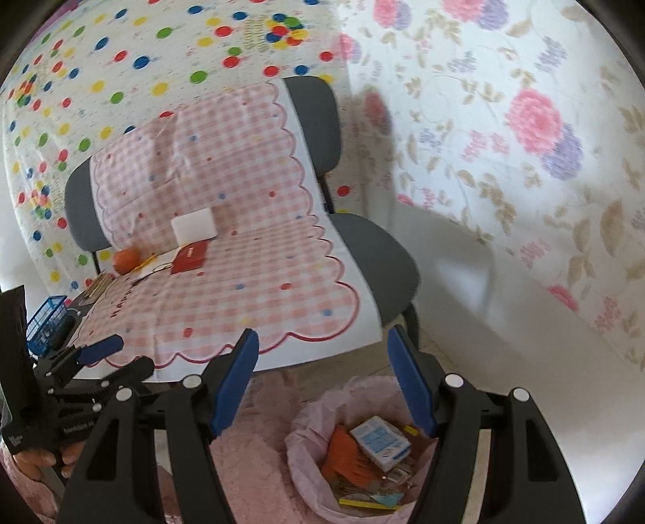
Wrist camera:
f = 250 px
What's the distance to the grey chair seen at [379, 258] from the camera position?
0.350m

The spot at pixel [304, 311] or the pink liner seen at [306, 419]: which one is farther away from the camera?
the pink liner seen at [306, 419]

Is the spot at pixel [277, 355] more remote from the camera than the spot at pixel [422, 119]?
no

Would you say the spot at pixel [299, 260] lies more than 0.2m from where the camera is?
yes

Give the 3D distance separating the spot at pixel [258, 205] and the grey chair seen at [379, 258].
0.334m

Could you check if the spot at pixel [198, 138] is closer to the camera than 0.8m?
yes

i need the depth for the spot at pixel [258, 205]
0.552m

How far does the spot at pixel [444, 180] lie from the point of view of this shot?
0.489m

